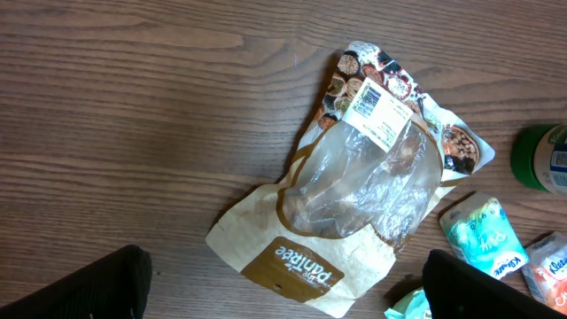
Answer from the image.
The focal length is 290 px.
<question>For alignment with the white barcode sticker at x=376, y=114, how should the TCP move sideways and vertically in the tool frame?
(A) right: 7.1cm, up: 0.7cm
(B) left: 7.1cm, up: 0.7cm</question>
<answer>A</answer>
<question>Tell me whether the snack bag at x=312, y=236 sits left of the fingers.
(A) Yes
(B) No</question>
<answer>B</answer>
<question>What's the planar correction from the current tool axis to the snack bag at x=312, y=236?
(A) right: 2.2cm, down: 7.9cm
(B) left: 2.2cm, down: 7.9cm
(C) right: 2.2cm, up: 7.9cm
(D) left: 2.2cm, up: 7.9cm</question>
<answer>A</answer>
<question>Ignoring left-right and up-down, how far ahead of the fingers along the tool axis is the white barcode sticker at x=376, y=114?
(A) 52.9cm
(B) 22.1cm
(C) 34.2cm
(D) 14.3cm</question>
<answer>D</answer>
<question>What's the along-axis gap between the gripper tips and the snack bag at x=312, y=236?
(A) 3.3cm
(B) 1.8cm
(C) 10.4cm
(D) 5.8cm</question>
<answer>C</answer>
